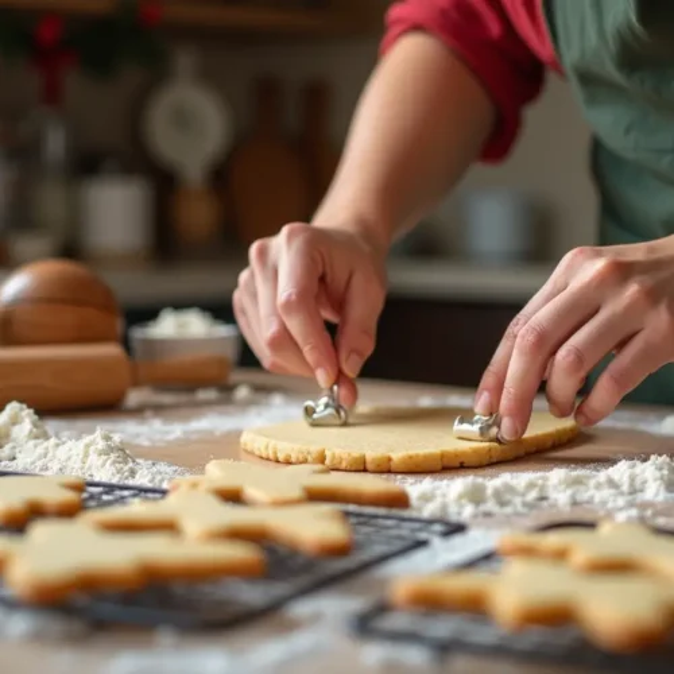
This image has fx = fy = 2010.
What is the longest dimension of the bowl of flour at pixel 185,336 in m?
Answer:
0.09 meters
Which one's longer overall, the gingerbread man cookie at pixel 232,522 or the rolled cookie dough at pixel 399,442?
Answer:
The rolled cookie dough
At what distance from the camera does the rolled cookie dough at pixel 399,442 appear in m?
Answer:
1.36 meters
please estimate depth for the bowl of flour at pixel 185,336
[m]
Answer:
1.70 meters
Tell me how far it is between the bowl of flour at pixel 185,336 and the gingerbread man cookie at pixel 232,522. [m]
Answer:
0.60 meters
